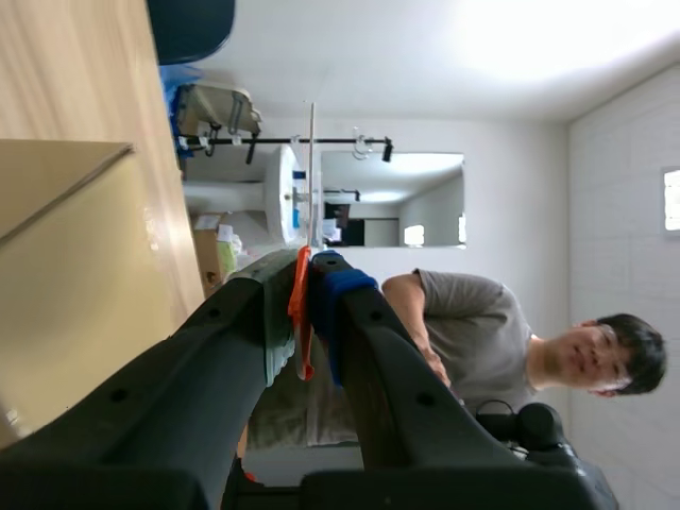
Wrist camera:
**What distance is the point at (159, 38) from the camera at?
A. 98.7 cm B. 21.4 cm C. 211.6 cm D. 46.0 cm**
D.

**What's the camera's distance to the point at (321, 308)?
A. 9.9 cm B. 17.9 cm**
A.

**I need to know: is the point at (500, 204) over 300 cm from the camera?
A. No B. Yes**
A.

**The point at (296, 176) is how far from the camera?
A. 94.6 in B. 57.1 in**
A.

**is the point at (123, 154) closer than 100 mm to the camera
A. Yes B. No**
B.

